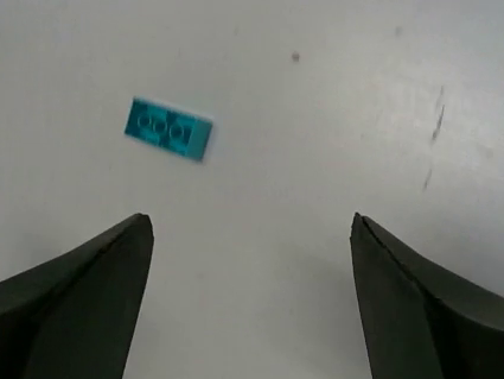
- Quick one: lateral offset from the jaws to the cyan lego @ 182,133? Reply in plain English.
- The left/right displacement of the cyan lego @ 182,133 relative to the tool tip is 6.2 cm left.
- The cyan lego @ 182,133 — depth? Reply in plain English.
- The cyan lego @ 182,133 lies at roughly 35.1 cm from the camera.
